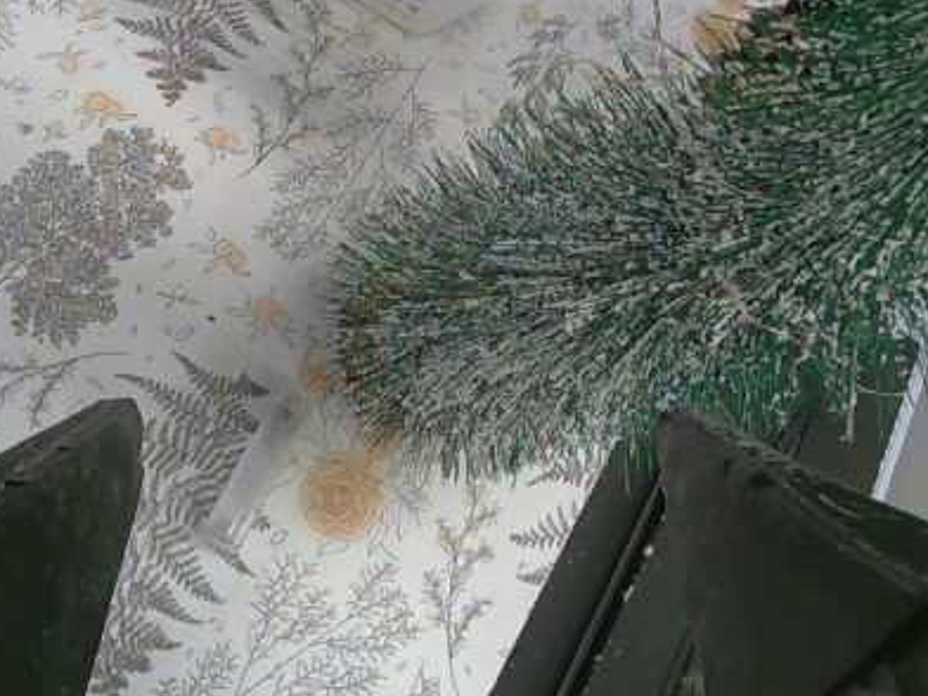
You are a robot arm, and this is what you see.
If the tree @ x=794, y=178 slid sideways at a constant speed, which way, left or right, would get it out of the photo later? -> left
If this photo were rotated a quarter turn anticlockwise, which part would the tree end up in, top or bottom? -> top
